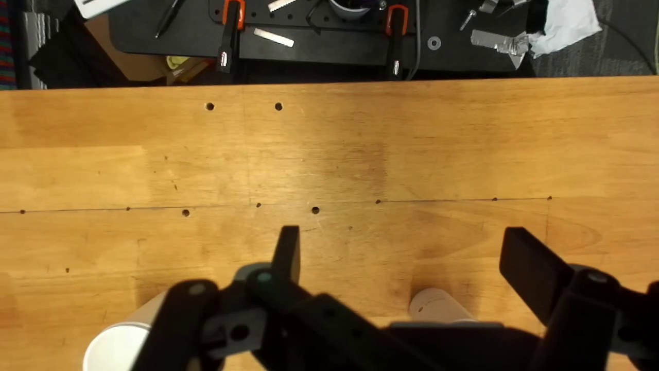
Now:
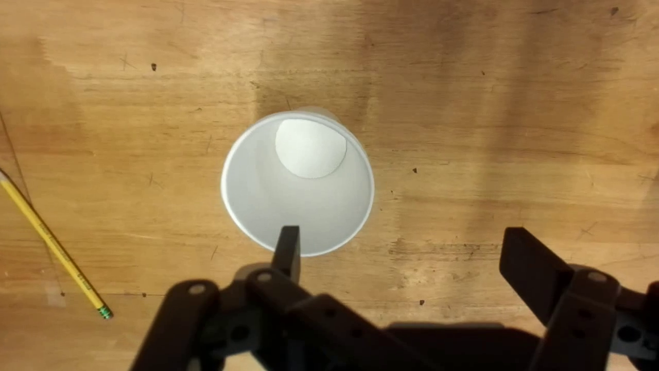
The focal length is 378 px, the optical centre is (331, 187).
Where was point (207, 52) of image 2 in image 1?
[102, 260]
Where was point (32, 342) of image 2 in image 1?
out of view
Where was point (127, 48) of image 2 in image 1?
[50, 259]
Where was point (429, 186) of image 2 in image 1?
hidden
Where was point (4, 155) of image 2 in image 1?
out of view
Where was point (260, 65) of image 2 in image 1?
[136, 266]
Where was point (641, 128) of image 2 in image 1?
[388, 293]
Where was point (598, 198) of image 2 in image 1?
hidden
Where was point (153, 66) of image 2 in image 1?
[67, 269]
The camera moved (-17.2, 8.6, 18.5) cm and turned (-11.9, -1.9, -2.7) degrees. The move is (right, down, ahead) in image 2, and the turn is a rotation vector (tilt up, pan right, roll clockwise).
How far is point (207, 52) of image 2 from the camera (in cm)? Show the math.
Match in image 1: (102, 260)
Lens distortion: small
With the camera's turn undone = (102, 260) rotated by (11.9, 1.9, 2.7) degrees = (121, 170)
Disparity in y = 170 − 52 = 118 px
Pixels from centre = 170 − 187 = -17 px
Depth = (focal length × move down − pixels from centre × move ahead) ÷ disparity = (378 × 8.6 − (-17) × 18.5) ÷ 118 = (3250.8 − (-314.5)) ÷ 118 = 3565.3 ÷ 118 = 30.2 cm
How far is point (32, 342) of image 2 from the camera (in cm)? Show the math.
Match in image 1: out of view, so can't triangulate
Depth ≈ 42.8 cm
